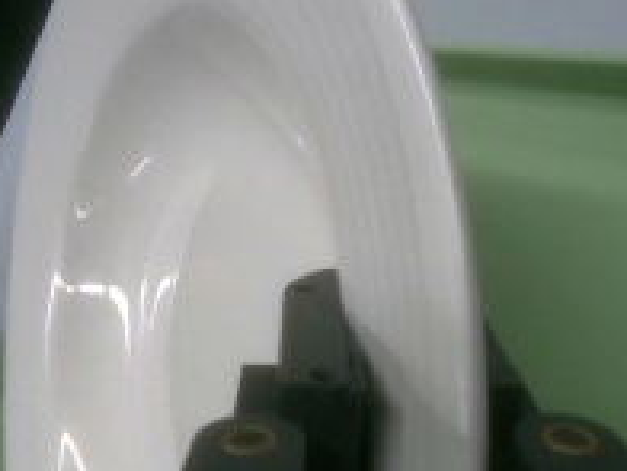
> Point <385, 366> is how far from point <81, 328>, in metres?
The segment joining point <81, 328> and point <385, 366> has a length of 0.137 m.
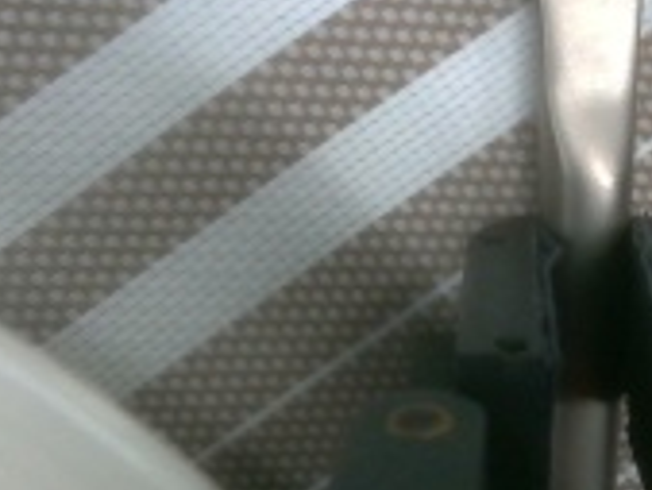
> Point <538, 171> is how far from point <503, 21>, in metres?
The segment joining point <503, 21> and point <538, 171> has a length of 0.020 m.
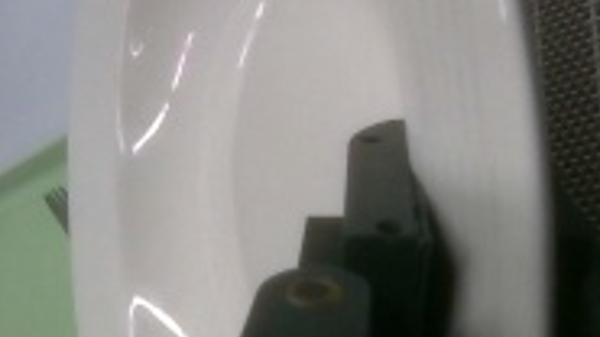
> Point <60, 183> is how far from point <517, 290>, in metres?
The segment joining point <517, 290> and point <60, 183> has a length of 0.326 m.
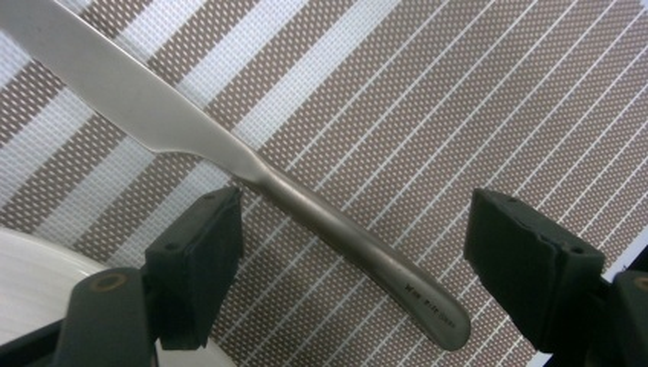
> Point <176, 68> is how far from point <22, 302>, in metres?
The segment joining point <22, 302> and point <176, 68> has a length of 0.083 m.
